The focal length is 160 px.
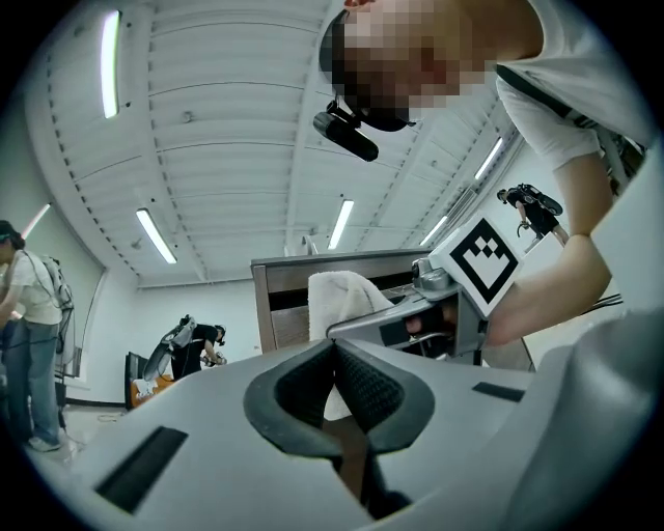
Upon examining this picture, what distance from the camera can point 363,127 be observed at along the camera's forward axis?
1.943 metres

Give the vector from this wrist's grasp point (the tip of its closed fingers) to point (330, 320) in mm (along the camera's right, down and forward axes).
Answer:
(-10, 4, 41)

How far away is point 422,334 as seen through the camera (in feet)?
0.383

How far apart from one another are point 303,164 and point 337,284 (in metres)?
2.602

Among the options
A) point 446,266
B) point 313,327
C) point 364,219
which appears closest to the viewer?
point 446,266

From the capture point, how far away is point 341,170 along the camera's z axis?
8.087ft

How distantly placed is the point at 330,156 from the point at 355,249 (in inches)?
106.46

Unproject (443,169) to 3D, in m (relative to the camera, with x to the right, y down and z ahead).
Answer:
(2.659, -2.248, 2.959)

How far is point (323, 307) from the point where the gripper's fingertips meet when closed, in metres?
0.051

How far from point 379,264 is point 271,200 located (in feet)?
8.826

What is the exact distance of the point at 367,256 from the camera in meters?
0.375

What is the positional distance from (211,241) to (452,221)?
662.5 centimetres

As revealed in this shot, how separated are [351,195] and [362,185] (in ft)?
0.985

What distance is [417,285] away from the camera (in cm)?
16.3

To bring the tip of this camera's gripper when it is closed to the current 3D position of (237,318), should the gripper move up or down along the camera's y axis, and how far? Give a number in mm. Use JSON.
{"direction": "down", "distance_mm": 1184}

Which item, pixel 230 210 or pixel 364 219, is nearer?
pixel 230 210

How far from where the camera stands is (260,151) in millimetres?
1833

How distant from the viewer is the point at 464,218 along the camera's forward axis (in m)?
4.102

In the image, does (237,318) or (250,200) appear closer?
(250,200)

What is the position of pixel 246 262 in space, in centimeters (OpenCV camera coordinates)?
(-208.2, -0.8, 352.9)

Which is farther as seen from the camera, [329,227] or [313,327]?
[329,227]

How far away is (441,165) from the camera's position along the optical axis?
2848mm

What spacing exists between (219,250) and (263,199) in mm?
1566

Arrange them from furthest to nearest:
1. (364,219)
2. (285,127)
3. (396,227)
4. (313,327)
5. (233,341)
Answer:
(396,227)
(364,219)
(233,341)
(285,127)
(313,327)

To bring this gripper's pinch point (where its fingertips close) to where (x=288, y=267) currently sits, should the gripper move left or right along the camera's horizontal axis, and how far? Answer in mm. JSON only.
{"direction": "left", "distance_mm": 91}

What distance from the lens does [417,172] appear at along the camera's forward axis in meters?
2.887

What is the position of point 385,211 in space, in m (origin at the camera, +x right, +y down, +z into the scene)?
(1.200, -1.183, 3.347)
